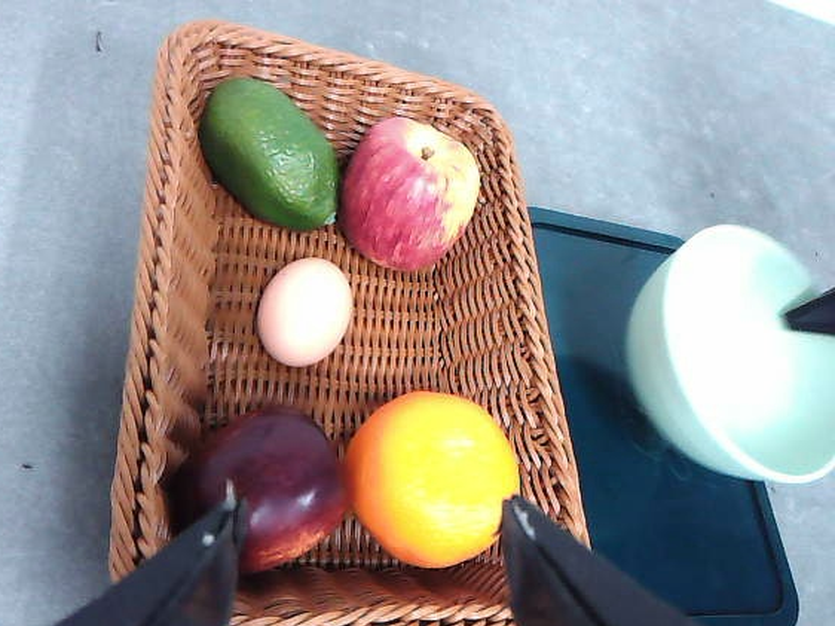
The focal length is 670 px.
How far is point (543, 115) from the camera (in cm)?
51.3
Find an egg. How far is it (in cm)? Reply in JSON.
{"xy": [305, 311], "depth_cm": 31.2}
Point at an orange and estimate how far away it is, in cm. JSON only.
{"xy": [430, 461], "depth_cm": 27.9}
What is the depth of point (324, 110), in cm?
38.2
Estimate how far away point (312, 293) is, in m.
0.32
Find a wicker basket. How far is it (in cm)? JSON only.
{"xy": [459, 326], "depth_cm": 37.3}
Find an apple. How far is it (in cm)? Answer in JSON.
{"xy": [410, 182], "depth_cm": 32.7}
